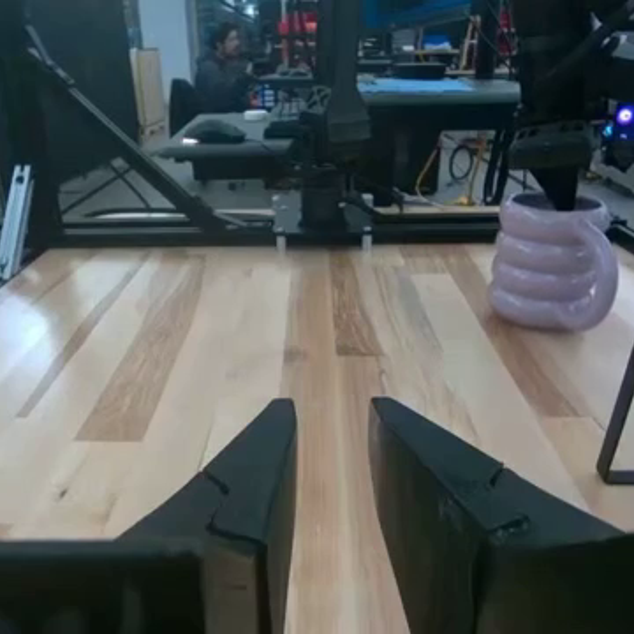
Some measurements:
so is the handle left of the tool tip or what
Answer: No
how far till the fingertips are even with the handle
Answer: Around 14.0 inches to go.
